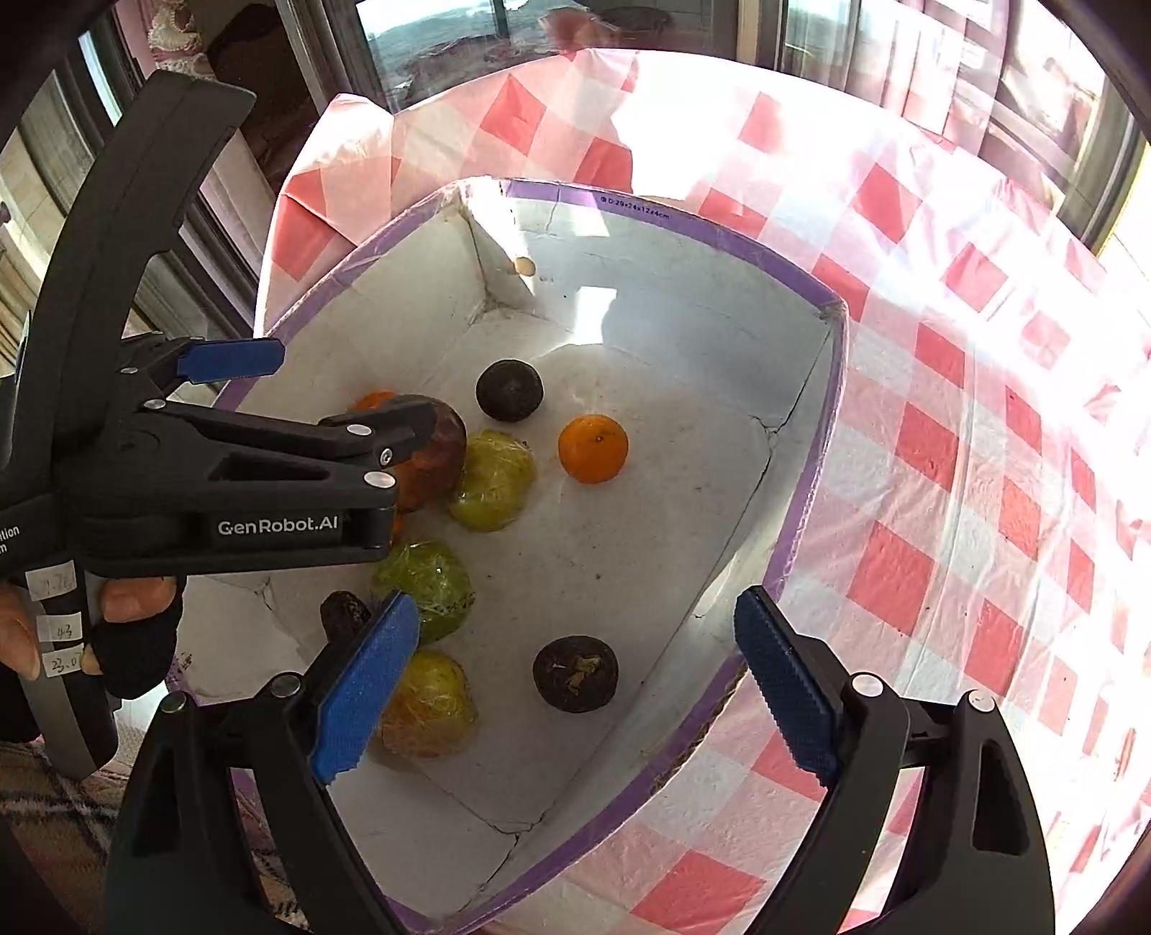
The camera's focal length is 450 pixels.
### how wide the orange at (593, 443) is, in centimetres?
3.9

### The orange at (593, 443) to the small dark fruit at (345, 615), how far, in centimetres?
17.1

